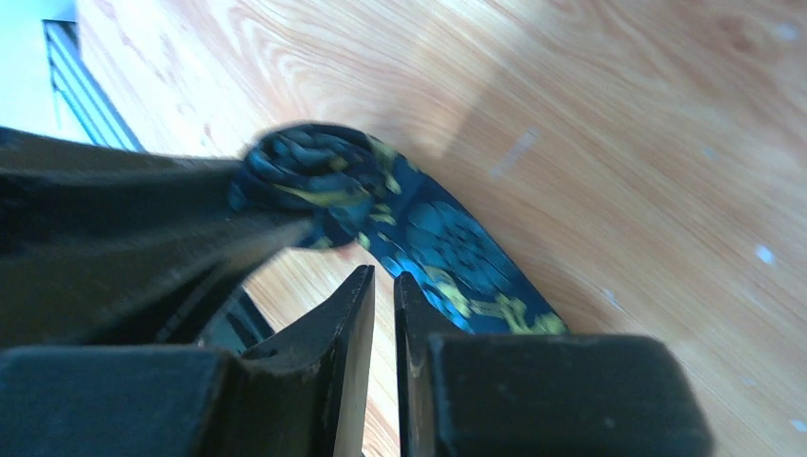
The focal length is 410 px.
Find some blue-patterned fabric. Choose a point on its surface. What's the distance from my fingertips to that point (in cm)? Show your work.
Where the fingertips would meet: at (383, 275), depth: about 14.9 cm
Blue-patterned fabric: at (324, 168), depth: about 13.7 cm
Forward = object depth - fingertip depth = 13.7 - 14.9 = -1.2 cm
Right of the fingertips: about -1.9 cm
Down from the fingertips: about -3.7 cm
Total distance = sqrt(forward^2 + right^2 + down^2) = sqrt((-1.2)^2 + (-1.9)^2 + (-3.7)^2) = 4.3 cm
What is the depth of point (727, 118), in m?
0.10
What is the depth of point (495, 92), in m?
0.13
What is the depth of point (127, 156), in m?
0.11
